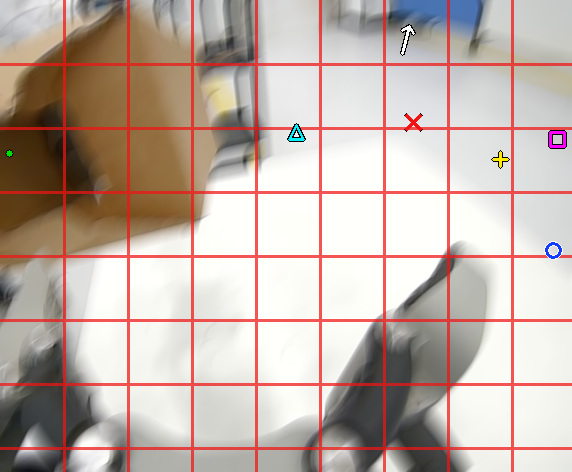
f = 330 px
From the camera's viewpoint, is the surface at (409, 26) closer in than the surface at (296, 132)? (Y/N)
N.

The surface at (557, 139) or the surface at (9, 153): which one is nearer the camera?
The surface at (9, 153).

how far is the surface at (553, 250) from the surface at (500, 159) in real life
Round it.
About 0.7 m.

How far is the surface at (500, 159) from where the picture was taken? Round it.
About 2.0 m.

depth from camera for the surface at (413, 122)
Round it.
About 2.4 m.

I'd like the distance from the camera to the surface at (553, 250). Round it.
About 1.5 m.

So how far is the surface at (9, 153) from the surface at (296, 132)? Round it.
About 2.3 m.

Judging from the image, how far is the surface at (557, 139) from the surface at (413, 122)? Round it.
About 0.8 m.

